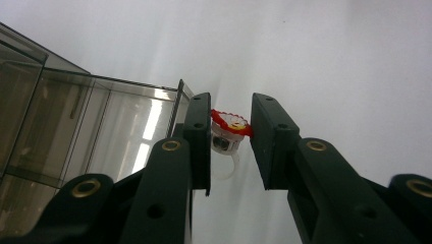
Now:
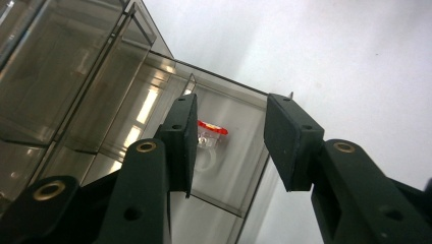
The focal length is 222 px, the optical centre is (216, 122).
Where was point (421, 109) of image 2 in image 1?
[336, 68]
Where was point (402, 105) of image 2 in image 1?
[317, 68]
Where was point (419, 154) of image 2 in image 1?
[339, 116]
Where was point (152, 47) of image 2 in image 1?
[45, 65]
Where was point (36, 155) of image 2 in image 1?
on the gripper
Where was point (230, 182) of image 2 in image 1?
hidden
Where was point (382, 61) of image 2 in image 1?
[290, 27]
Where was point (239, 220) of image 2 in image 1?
hidden
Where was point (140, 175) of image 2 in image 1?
on the gripper
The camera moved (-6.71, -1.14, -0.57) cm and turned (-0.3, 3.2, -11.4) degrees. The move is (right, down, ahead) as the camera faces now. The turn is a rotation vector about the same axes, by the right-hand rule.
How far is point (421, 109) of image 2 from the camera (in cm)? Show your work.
Same point in image 1: (336, 68)
Lens distortion: small
With the camera's turn undone = (336, 68) rotated by (0.3, -3.2, 11.4) degrees = (329, 91)
Parallax in x = 329 − 421 = -92 px
Pixels from centre = 329 − 216 = 113 px
Depth = (focal length × move right − pixels from centre × move ahead) / parallax = (222 × (-6.71) − 113 × (-0.57)) / (-92) = (-1489.62 − (-64.41)) / (-92) = -1425.21 / (-92) = 15.5 cm
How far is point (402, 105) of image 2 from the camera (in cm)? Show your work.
Same point in image 1: (317, 68)
Lens distortion: small
With the camera's turn undone = (317, 68) rotated by (0.3, -3.2, 11.4) degrees = (311, 87)
Parallax in x = 311 − 402 = -91 px
Pixels from centre = 311 − 216 = 95 px
Depth = (focal length × move right − pixels from centre × move ahead) / parallax = (222 × (-6.71) − 95 × (-0.57)) / (-91) = (-1489.62 − (-54.15)) / (-91) = -1435.47 / (-91) = 15.8 cm
